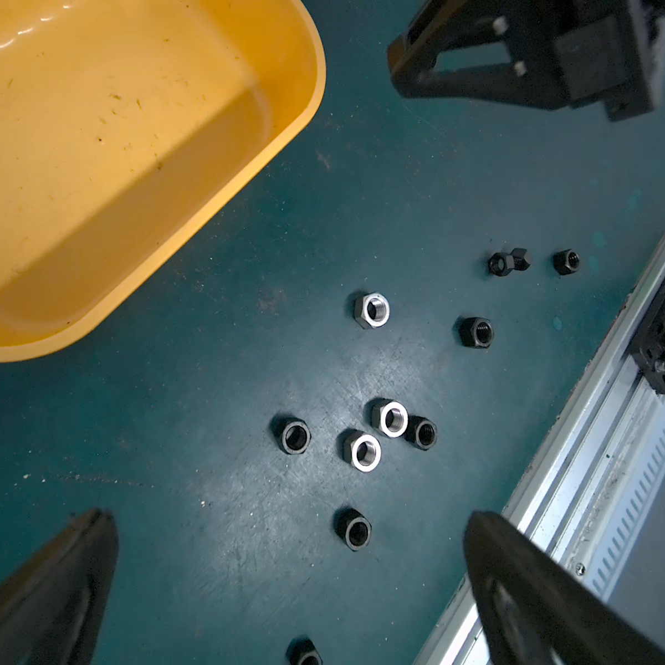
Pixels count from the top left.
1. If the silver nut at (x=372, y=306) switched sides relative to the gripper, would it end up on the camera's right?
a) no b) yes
a)
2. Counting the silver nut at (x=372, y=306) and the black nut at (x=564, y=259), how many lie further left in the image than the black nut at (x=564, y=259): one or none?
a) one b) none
a)
